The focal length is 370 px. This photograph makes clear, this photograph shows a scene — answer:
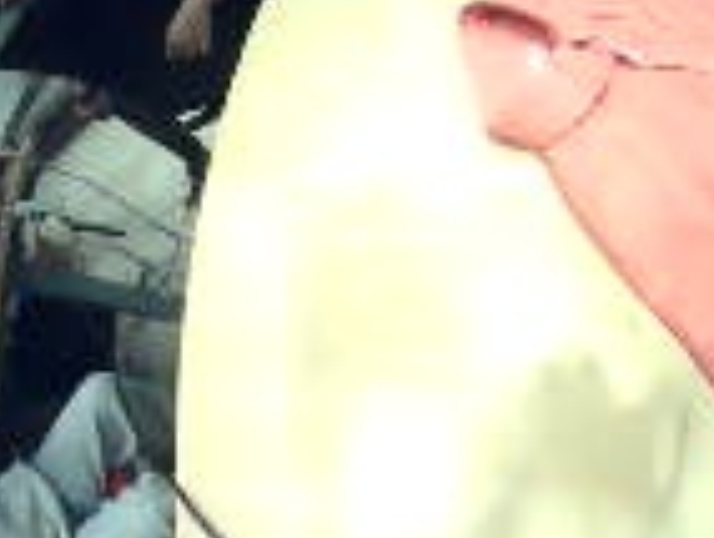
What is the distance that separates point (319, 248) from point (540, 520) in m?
0.270

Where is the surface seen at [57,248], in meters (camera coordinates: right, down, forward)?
(-1.945, -0.295, 2.202)

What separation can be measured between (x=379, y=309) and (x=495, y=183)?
0.419 ft

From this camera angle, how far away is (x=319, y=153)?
14.48 inches

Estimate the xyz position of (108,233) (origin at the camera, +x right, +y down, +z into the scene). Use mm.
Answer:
(-968, -205, 1401)

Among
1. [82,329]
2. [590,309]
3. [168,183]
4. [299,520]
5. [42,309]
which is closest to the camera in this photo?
[590,309]

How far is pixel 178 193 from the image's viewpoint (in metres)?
1.800

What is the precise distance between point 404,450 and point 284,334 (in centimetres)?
14.3

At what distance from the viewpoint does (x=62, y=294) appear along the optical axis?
0.902 meters

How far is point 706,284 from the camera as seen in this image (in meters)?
0.193

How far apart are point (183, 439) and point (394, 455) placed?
0.756ft

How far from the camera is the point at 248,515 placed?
0.276 metres

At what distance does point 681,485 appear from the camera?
0.513 feet

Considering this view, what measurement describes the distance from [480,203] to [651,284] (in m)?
0.131

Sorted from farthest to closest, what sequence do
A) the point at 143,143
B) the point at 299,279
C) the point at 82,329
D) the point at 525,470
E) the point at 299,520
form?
the point at 143,143, the point at 82,329, the point at 299,279, the point at 299,520, the point at 525,470

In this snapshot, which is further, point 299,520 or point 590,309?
point 299,520

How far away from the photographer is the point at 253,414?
0.306 metres

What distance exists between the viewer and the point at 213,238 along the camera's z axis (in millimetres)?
398

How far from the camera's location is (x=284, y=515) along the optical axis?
0.859ft

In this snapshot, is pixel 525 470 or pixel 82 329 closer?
pixel 525 470

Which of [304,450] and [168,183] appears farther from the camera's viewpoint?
[168,183]

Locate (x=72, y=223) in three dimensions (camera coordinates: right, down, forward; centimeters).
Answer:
(-103.6, -25.0, 126.8)

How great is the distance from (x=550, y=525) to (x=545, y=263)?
176mm
